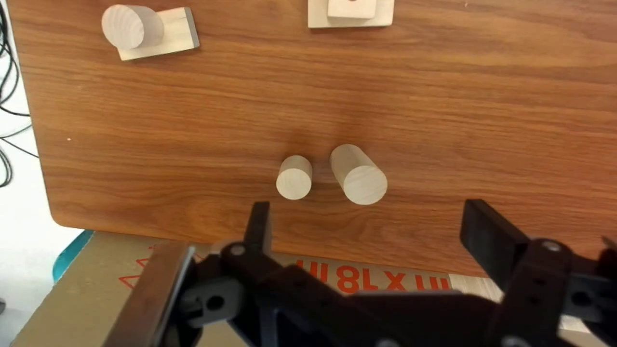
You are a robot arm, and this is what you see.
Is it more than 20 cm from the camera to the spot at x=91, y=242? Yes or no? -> Yes.
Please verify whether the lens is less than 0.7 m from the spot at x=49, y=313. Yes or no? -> Yes.
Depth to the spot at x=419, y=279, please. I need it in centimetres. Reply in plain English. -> Seen from the camera, the spot at x=419, y=279 lies at a depth of 34.5 cm.
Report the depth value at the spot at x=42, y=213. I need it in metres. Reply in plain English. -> The camera is separated from the spot at x=42, y=213 by 1.321 m.
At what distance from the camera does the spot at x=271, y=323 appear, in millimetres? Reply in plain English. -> The distance between the lens and the spot at x=271, y=323 is 96 mm.
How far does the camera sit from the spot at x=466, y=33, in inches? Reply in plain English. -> The spot at x=466, y=33 is at a depth of 10.6 in.
